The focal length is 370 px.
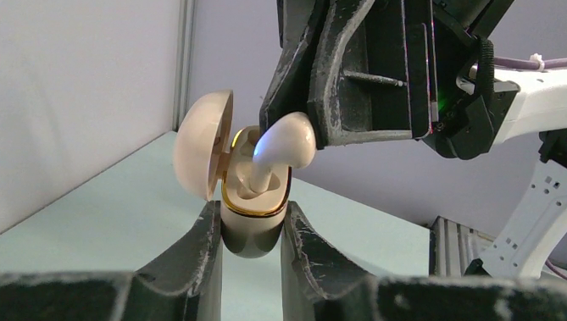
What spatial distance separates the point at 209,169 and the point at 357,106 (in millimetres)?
69

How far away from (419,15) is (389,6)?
17 mm

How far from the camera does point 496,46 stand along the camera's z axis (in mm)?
733

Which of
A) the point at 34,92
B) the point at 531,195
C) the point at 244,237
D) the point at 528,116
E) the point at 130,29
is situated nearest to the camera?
the point at 244,237

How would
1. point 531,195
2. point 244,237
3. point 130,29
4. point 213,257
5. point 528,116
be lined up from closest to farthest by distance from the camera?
point 213,257
point 244,237
point 528,116
point 531,195
point 130,29

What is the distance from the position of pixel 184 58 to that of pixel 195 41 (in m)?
0.052

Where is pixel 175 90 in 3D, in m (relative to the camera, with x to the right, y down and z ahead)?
(-0.291, -0.189, 0.966)

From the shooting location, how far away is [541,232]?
48.0 cm

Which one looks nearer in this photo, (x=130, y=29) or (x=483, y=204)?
(x=130, y=29)

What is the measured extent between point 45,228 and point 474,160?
870mm

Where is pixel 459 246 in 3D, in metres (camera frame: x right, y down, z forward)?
(0.389, 0.190, 0.827)

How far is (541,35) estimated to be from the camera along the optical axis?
0.706 metres

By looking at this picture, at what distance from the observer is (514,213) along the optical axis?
508 millimetres

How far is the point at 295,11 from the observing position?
0.518ft

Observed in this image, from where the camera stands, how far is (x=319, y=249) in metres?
0.099

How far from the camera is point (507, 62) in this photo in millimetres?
321

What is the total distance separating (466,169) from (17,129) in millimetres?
884

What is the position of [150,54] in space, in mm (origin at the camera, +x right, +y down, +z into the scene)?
(-304, -241, 812)

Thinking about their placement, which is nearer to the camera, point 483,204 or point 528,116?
point 528,116

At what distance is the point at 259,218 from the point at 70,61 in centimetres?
64.4

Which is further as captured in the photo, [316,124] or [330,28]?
[330,28]

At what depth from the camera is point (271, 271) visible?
0.646 m

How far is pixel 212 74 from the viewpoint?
94.2 centimetres
